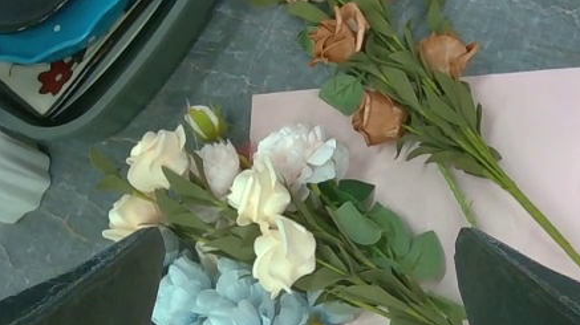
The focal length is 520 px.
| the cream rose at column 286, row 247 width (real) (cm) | 4.2 |
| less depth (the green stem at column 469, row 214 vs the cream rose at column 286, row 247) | cream rose |
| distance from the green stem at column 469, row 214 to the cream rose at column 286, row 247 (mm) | 151 |
